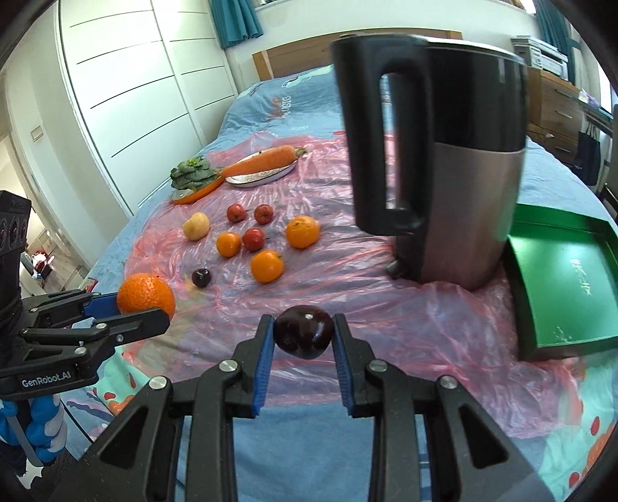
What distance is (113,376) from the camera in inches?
9.14

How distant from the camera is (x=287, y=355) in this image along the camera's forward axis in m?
0.210

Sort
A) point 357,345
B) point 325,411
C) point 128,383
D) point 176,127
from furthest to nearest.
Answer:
point 176,127 > point 128,383 > point 325,411 > point 357,345

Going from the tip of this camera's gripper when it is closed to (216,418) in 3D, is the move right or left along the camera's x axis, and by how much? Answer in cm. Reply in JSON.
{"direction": "left", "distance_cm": 2.5}

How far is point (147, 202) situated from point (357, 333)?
804 millimetres

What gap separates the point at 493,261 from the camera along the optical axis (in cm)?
18.5

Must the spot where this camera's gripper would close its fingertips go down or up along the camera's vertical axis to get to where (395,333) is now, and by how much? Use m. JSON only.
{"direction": "down", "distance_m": 0.028}

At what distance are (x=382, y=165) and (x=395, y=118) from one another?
5.8cm

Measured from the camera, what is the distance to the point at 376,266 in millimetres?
259

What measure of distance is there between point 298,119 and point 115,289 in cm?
91.9

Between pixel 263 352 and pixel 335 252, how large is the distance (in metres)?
0.213

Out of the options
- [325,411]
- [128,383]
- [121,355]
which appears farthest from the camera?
[121,355]

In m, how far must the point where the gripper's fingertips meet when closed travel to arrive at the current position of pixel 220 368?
0.062

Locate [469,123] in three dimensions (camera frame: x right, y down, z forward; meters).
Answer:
(0.111, -0.090, 0.109)

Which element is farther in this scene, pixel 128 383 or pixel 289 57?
pixel 289 57

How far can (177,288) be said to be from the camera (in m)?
0.323

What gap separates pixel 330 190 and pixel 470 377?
12.92 inches

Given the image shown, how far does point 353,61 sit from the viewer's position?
93 millimetres

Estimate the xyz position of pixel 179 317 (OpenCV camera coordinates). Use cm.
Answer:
(-16.3, 7.8, 28.0)

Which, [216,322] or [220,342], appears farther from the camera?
[216,322]

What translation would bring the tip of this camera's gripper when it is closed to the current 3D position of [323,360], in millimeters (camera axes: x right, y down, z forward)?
(18, 54, 69)

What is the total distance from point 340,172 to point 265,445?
424mm

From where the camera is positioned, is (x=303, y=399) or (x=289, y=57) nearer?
(x=303, y=399)

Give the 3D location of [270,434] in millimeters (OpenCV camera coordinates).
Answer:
(-26, 147, 159)

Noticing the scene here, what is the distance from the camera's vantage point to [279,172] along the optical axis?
0.479 metres

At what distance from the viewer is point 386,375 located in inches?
2.80

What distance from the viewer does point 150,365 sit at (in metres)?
0.236
